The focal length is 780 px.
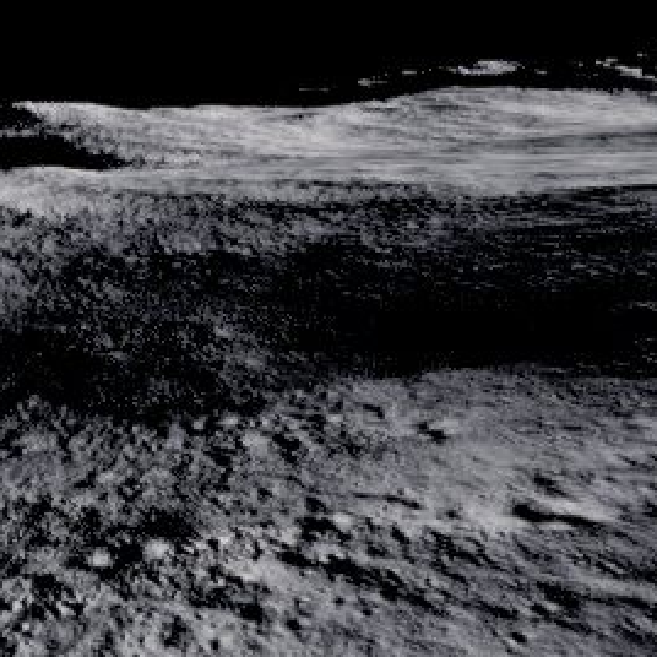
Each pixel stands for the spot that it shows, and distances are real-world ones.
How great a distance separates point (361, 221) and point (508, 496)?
173 feet

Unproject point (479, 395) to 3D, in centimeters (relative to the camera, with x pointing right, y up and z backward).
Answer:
(503, -210, -3041)

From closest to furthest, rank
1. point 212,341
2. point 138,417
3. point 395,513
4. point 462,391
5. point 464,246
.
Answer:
1. point 395,513
2. point 462,391
3. point 138,417
4. point 212,341
5. point 464,246

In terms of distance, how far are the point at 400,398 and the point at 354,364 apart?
633 centimetres

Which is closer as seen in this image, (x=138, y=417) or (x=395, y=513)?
(x=395, y=513)

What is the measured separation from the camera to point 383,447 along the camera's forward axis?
86.1 feet

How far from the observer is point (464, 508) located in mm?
19888

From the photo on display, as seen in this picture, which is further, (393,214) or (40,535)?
(393,214)

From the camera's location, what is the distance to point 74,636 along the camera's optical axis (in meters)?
15.4

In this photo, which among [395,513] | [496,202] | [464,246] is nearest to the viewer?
[395,513]

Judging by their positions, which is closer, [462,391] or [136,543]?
[136,543]

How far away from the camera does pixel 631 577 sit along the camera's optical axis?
1526 centimetres

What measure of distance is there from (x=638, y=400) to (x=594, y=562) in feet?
37.1

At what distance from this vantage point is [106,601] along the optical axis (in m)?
17.0

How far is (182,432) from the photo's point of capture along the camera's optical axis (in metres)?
32.0

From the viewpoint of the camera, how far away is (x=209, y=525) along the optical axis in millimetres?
21404

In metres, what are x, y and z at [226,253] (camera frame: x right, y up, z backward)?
(-8.75, 6.39, -65.62)

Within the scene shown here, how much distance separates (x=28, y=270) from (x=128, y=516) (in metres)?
47.5

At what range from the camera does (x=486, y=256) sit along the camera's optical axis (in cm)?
5148

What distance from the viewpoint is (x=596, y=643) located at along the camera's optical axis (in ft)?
43.4

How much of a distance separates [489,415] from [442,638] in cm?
1441

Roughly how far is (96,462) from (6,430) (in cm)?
875

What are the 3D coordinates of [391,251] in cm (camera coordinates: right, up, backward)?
(411, 581, -5786)
